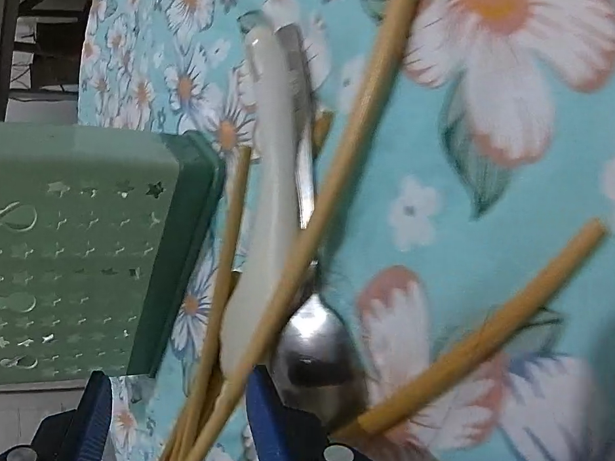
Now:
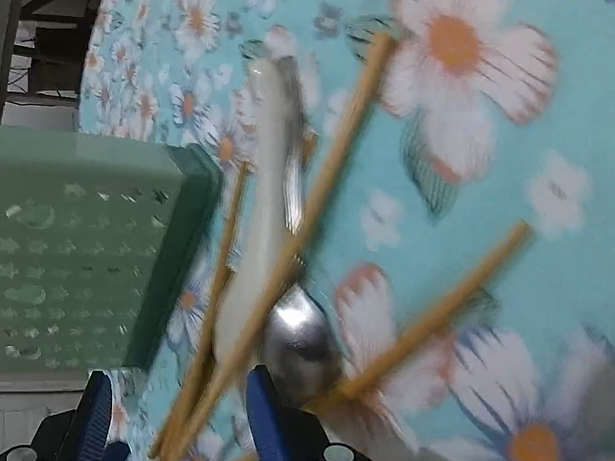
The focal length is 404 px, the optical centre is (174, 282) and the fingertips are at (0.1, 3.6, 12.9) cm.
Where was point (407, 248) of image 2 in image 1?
[446, 247]
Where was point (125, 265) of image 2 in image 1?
[121, 267]
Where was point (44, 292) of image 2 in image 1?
[35, 299]
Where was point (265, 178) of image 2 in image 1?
[271, 165]
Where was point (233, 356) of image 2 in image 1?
[241, 367]
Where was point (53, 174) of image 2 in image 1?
[34, 171]
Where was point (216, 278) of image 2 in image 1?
[220, 280]
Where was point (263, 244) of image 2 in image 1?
[271, 242]
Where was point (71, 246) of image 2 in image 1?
[60, 249]
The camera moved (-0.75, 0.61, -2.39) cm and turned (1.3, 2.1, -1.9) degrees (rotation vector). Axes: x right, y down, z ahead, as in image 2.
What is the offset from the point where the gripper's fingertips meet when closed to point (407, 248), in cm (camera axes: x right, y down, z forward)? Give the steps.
Same point in image 1: (446, 247)
Lens distortion: too large to triangulate
Depth ≈ 10.7 cm
Right of the camera ≈ 7.0 cm
Down from the camera ≈ -1.0 cm
From the fingertips = (right, down, depth) - fingertips = (7.0, -1.0, 10.7) - (0.1, 3.6, 12.9) = (6.9, -4.6, -2.2) cm
Between the fingers? no
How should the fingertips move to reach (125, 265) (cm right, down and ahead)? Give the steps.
Same point in image 1: (121, 267)
Lens distortion: small
With the camera's turn undone = (121, 267) rotated by (-1.3, -2.1, 1.9) degrees = (106, 274)
Parallax in x = 106 - 125 = -19 px
Pixels from centre = 106 - 174 = -68 px
Depth = (focal length · move right - pixels from centre · move ahead) / parallax = (404 · (-0.75) - (-68) · (-2.39)) / (-19) = (-303 - 162.52) / (-19) = -465.52 / (-19) = 24.5 cm
Right of the camera = (x - centre x) · depth / focal length = (125 - 174) · 24.5 / 404 = -3.0 cm
Down from the camera = (y - centre y) · depth / focal length = (265 - 282) · 24.5 / 404 = -1.0 cm
From the fingertips = (right, down, depth) - fingertips = (-3.0, -1.0, 24.5) - (0.1, 3.6, 12.9) = (-3.1, -4.6, 11.6) cm
Between the fingers? no
